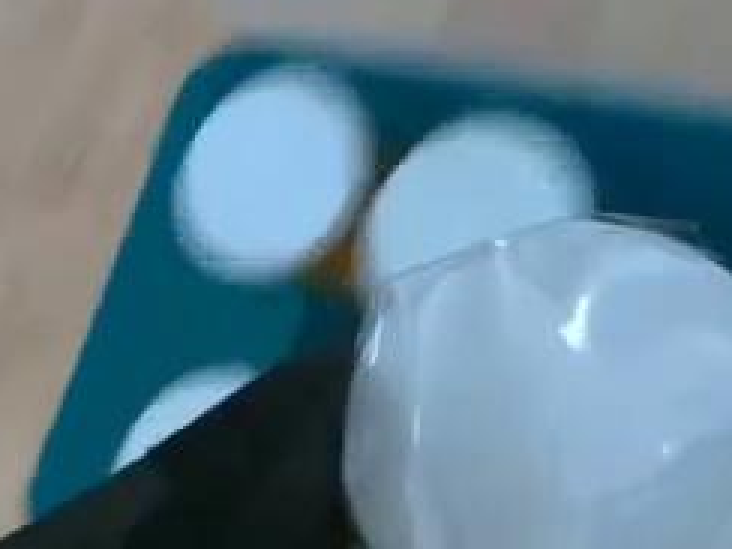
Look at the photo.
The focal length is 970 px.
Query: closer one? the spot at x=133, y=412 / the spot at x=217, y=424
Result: spot at x=217, y=424
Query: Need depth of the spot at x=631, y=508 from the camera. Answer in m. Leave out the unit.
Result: 0.084
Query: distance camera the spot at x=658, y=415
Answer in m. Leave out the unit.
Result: 0.087
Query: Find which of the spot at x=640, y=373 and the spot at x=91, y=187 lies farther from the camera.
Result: spot at x=91, y=187
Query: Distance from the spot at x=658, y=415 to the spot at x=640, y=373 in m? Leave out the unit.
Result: 0.004
